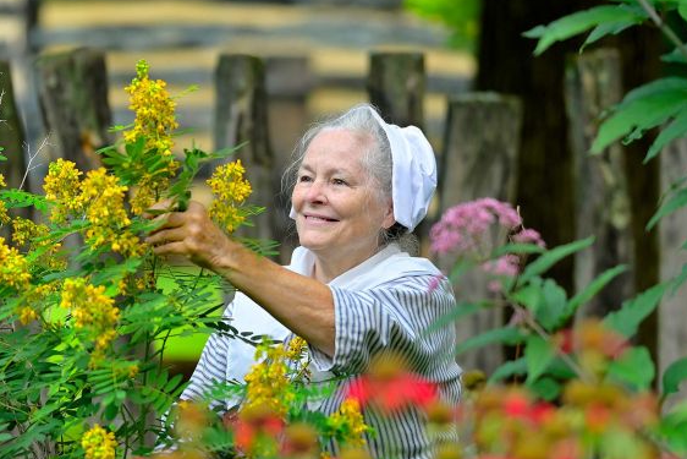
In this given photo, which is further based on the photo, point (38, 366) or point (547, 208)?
point (547, 208)

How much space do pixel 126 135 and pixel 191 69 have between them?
25.2 meters

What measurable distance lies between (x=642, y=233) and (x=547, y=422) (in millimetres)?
9254

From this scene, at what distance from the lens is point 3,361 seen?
6473mm

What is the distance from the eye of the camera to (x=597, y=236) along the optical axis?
1148 centimetres

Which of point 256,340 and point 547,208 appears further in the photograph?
point 547,208

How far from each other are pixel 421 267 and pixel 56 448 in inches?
47.0

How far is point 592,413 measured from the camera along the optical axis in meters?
3.90

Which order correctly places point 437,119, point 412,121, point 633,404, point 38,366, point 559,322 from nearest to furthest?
point 633,404, point 559,322, point 38,366, point 412,121, point 437,119

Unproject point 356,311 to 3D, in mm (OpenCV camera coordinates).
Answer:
(24, 154, 7078)

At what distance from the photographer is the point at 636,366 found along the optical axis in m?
4.84

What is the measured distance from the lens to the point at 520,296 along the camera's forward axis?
206 inches

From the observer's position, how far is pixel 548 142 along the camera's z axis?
1385cm

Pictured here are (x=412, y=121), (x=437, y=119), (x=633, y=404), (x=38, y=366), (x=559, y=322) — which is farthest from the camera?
(x=437, y=119)

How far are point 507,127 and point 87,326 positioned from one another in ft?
17.8

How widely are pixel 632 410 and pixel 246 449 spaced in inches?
76.2

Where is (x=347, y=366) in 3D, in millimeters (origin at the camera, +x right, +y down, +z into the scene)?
(8, 258, 7091)

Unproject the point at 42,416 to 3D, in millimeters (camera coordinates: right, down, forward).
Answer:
(-505, 313, 6289)

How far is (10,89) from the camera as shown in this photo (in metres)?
10.9

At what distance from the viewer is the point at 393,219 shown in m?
7.94

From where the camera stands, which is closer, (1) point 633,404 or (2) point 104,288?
(1) point 633,404

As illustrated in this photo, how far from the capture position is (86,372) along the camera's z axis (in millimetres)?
6272

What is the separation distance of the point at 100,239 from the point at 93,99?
5.10 m
